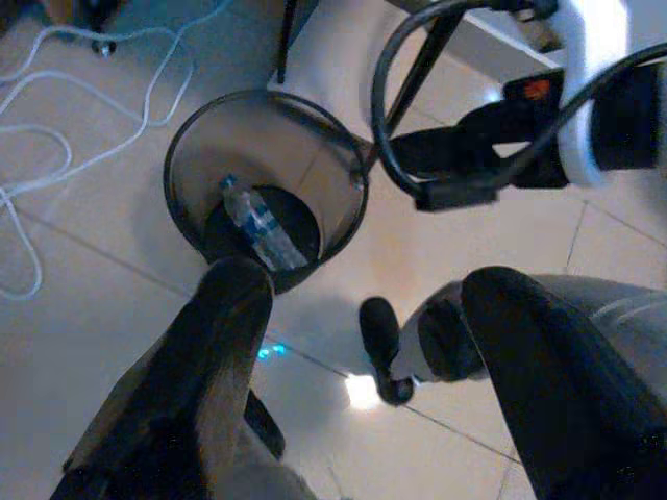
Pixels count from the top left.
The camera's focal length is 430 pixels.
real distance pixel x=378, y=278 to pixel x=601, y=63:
591 millimeters
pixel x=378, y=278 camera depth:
749 millimeters
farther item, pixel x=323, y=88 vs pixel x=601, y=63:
pixel x=323, y=88
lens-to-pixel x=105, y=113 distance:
714 millimeters
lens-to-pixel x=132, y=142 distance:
712 millimeters
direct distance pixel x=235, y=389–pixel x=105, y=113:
783 millimeters
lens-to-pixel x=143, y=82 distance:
736 millimeters
